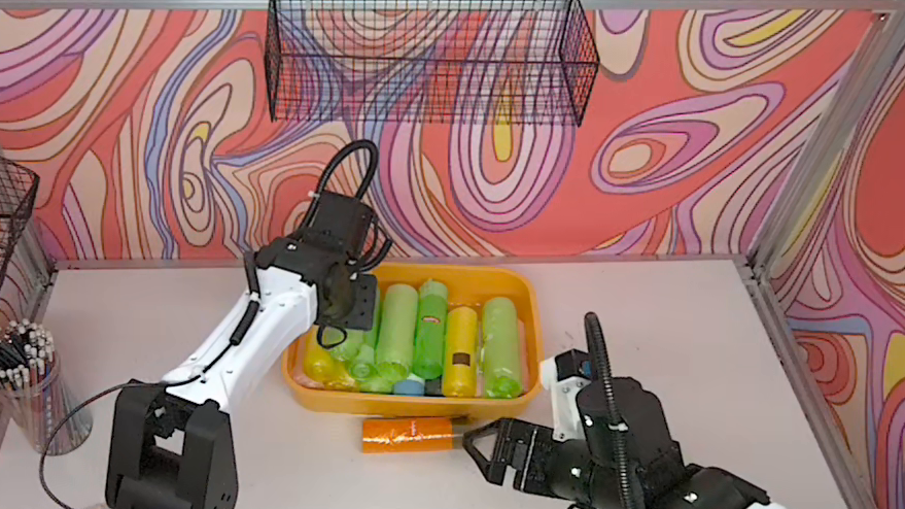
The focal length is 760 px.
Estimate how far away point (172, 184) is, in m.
1.15
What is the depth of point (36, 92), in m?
1.02
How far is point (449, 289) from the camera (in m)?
1.10
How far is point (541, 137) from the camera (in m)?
1.10
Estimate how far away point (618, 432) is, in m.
0.61
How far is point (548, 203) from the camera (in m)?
1.19
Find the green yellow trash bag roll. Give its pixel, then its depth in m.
(460, 371), 0.990 m
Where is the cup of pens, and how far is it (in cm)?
(19, 357), 91.3 cm
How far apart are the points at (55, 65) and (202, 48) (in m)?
0.20
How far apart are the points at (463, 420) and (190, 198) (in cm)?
54.1
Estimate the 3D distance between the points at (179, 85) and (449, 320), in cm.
48.9
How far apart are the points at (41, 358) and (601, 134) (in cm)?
81.6
